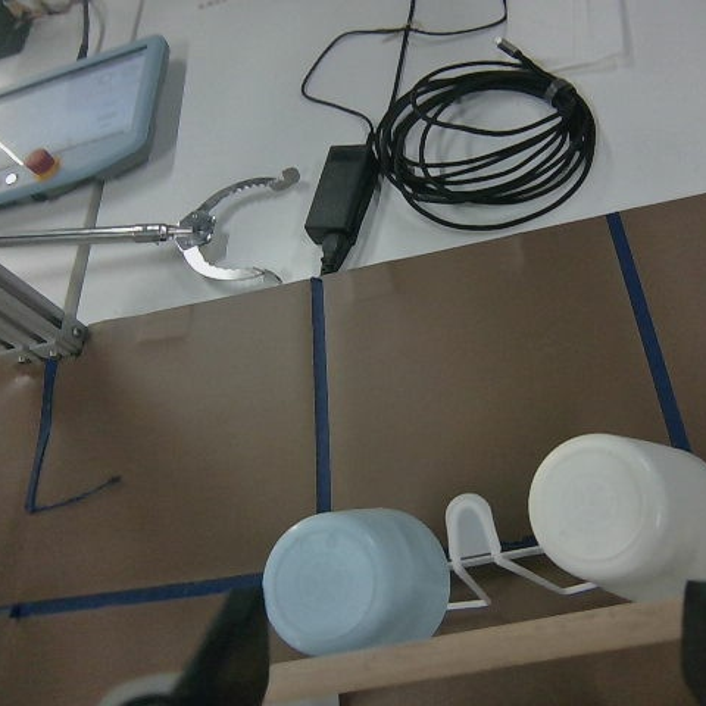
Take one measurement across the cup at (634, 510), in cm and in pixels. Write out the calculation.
True size ≈ 6.1 cm
Edges: (616, 593), (649, 444)
Size in pixels = √((649 - 616)² + (593 - 444)²) = 153 px
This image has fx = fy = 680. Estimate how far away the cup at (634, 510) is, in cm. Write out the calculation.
Distance = focal length × true size / size in pixels = 680 × 6.1 / 153 = 27.1 cm
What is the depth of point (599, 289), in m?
0.49
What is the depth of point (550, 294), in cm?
49.7
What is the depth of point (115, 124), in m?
0.80
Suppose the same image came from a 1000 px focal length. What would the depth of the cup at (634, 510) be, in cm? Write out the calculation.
Distance = focal length × true size / size in pixels = 1000 × 6.1 / 153 = 39.9 cm
